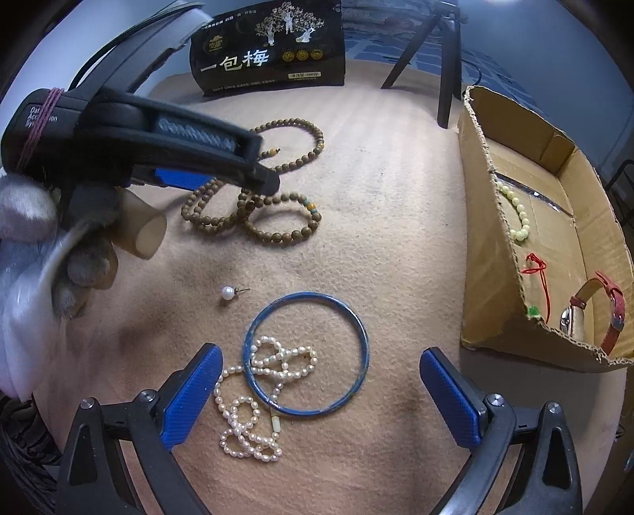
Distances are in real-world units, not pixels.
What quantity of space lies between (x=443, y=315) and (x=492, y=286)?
0.044 m

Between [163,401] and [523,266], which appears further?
[523,266]

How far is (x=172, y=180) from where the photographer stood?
0.535 ft

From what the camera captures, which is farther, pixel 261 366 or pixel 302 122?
pixel 302 122

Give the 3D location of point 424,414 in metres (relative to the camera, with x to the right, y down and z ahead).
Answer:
(0.059, 0.078, 0.111)

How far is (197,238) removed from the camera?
0.170 m

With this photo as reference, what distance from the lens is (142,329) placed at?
0.467 ft

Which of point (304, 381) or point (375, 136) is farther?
point (375, 136)

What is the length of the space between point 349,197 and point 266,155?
93mm

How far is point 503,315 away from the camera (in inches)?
3.22

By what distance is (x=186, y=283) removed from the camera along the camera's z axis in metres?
0.155

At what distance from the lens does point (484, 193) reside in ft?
0.368

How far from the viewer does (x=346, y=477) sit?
9.9cm

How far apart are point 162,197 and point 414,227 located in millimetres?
228

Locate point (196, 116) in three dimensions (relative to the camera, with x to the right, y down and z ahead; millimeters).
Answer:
(-50, -65, 75)

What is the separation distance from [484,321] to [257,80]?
39.8cm

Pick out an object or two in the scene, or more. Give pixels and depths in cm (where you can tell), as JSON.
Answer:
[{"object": "pearl stud", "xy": [228, 293], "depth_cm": 14.4}, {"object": "red cord pendant", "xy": [545, 291]}, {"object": "red-strap watch", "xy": [594, 313]}, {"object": "pale bead bracelet", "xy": [515, 214]}, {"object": "cardboard box", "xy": [491, 277], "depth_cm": 9.4}, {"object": "blue bangle", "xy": [307, 355]}]

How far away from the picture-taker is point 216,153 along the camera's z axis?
0.086 metres
